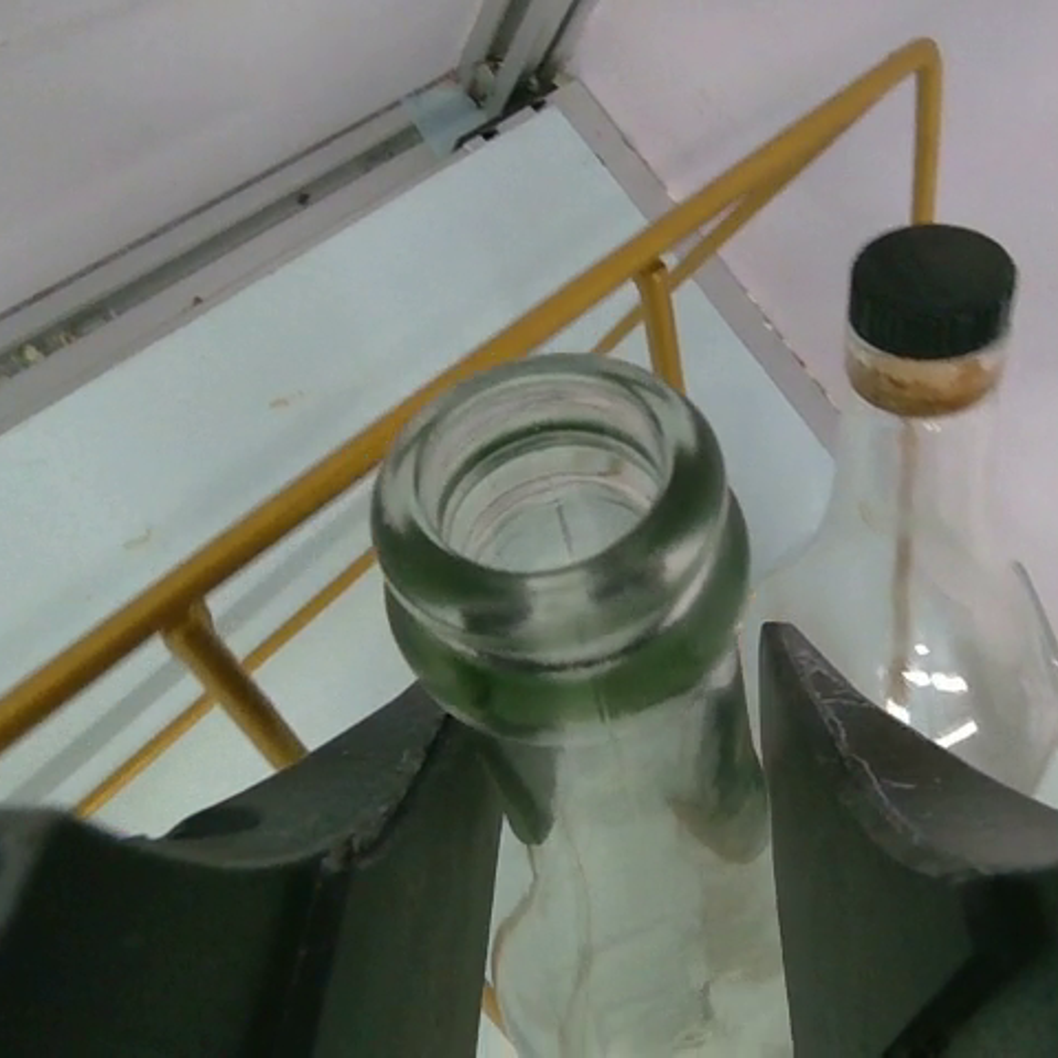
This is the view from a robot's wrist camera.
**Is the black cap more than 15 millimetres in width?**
yes

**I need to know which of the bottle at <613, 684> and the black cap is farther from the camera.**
the black cap

